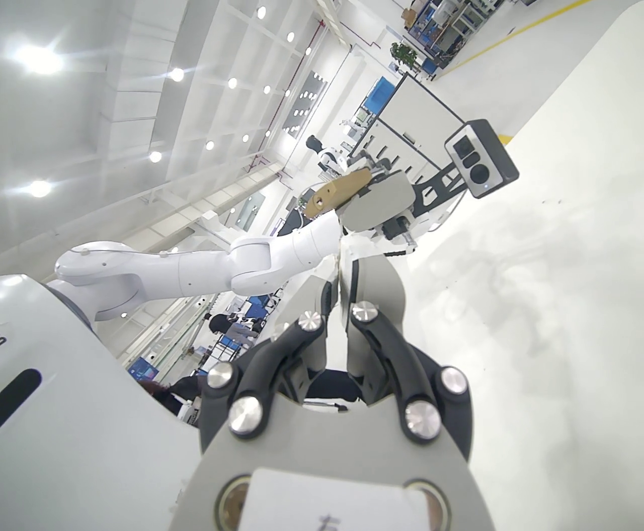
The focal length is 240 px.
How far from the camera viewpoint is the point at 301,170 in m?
5.285

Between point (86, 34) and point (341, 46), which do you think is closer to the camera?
point (86, 34)

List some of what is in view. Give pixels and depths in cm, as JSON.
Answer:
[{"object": "keyhole", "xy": [318, 202], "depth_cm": 17.2}]

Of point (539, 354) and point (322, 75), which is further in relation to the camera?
point (322, 75)

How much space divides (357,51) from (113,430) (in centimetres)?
661.8

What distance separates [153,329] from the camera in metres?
4.411

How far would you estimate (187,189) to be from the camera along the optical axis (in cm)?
456.6

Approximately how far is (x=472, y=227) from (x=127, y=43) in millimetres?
4117

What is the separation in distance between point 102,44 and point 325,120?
4.070 metres

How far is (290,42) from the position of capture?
4694mm

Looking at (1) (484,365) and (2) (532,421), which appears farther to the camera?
(1) (484,365)

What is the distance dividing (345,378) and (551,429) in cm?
123.1

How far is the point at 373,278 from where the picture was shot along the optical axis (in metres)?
0.099

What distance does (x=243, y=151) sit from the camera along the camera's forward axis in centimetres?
545.0

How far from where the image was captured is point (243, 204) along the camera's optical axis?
5278 mm

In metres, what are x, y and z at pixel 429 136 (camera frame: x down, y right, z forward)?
(-0.853, 0.775, 1.793)

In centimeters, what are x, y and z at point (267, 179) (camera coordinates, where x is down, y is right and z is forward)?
(-165.0, -133.9, 558.1)

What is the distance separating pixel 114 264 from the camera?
404mm
